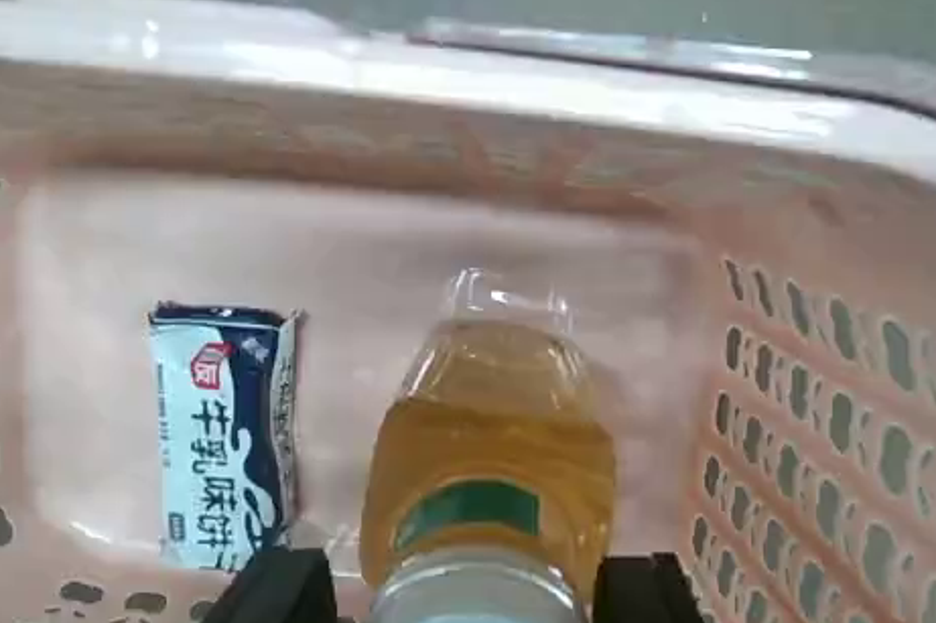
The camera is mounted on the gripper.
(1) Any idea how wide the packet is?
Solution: About 4.2 cm
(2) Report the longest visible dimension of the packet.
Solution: About 8.9 cm
